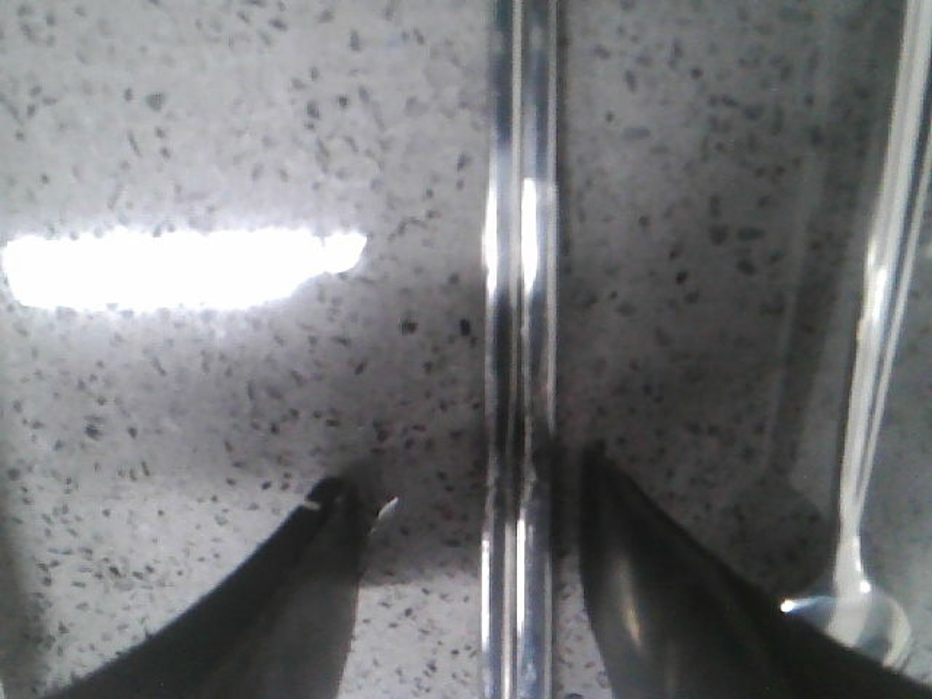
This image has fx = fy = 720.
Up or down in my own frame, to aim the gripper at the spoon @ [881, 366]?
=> up
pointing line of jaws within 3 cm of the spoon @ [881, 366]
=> no
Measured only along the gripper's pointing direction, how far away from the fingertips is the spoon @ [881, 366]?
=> 1.3 cm
